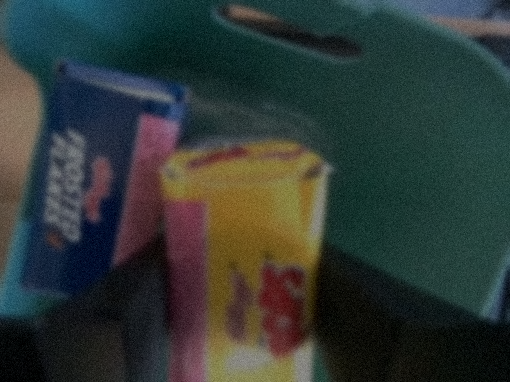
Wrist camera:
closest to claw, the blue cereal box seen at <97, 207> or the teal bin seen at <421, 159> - the blue cereal box
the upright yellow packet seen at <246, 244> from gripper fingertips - 3 centimeters
